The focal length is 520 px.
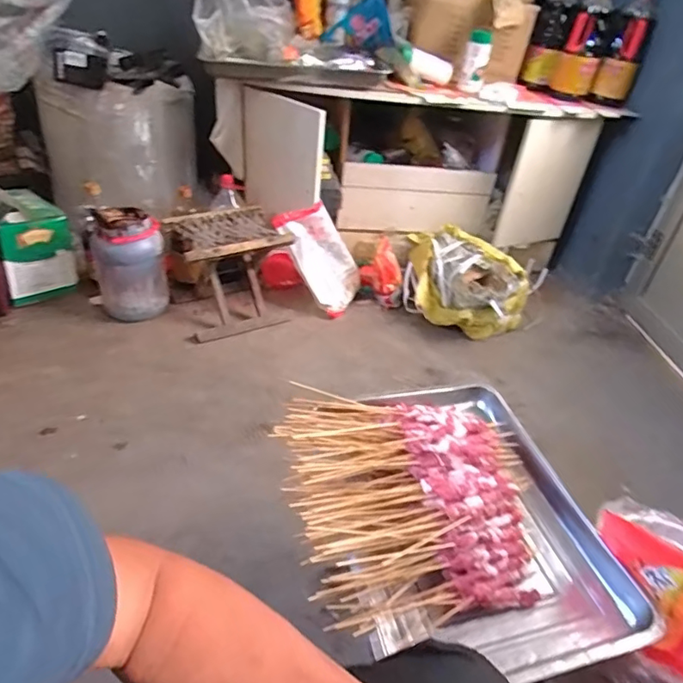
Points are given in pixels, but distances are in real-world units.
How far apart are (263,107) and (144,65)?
0.34 m

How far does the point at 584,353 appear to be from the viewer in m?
1.48

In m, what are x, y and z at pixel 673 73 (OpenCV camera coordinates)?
(0.854, -0.690, 1.336)

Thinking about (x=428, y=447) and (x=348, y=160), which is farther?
(x=348, y=160)

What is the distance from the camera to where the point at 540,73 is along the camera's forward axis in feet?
4.83

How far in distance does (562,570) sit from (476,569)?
0.14 metres

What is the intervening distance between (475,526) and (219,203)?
108.6 cm

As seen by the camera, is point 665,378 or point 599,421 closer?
point 599,421

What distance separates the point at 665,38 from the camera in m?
1.35

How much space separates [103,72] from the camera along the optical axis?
141.0cm

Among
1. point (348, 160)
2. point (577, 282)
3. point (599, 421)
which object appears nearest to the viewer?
point (599, 421)

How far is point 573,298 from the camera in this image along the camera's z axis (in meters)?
1.73

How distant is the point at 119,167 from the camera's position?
4.675 feet

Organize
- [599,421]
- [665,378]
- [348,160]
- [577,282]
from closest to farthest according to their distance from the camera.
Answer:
[599,421] < [665,378] < [348,160] < [577,282]

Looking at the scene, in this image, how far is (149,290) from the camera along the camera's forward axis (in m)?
1.32

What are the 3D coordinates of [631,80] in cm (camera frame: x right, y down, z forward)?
(79.5, -71.5, 142.2)

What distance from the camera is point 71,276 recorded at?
4.636ft

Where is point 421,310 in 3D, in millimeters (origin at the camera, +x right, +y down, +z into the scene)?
(224, -86, 1461)

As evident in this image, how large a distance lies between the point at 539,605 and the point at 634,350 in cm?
102.9

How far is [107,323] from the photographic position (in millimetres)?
1370

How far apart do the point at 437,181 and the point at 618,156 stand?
1.737 feet

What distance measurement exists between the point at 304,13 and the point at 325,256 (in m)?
0.67

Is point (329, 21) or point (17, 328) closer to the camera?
point (17, 328)
